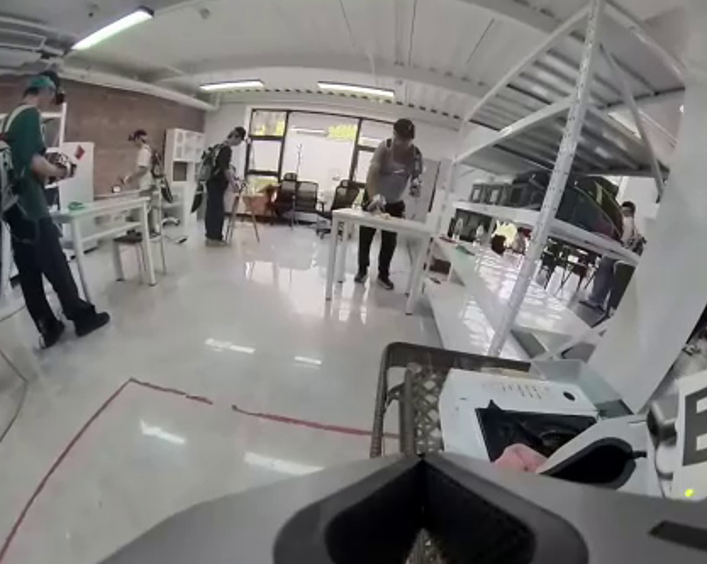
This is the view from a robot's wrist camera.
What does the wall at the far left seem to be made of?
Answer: It seems to be made of reddish-brown brick.
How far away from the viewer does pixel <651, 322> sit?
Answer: Approximately 0.49 m.
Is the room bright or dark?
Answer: Bright
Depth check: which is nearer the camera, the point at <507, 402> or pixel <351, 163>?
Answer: The point at <507, 402>.
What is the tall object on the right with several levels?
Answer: It is a metal shelving rack.
